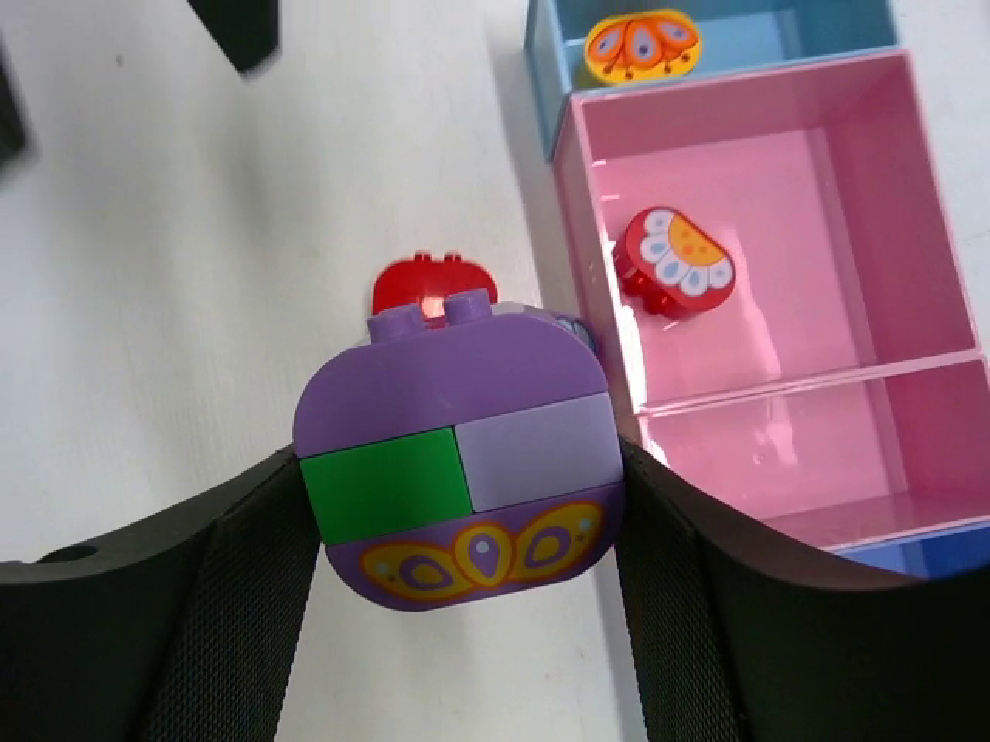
### Between the purple lego chunk located at (486,367) and the green brick located at (396,486), what's the distance?
1. 1.8 cm
2. 3.0 cm
2. 3.0 cm

### If you measured the green brick with a tape, what would you get along its longest side?
1. 1.1 cm
2. 1.8 cm
3. 5.3 cm
4. 3.1 cm
4. 3.1 cm

### In this image, which is closer: the wide pink bin located at (798,166) or the purple lego chunk located at (486,367)?
1. the purple lego chunk
2. the wide pink bin
1. the purple lego chunk

### 3.7 cm of clearance, enough for the green brick?
1. Yes
2. No
1. Yes

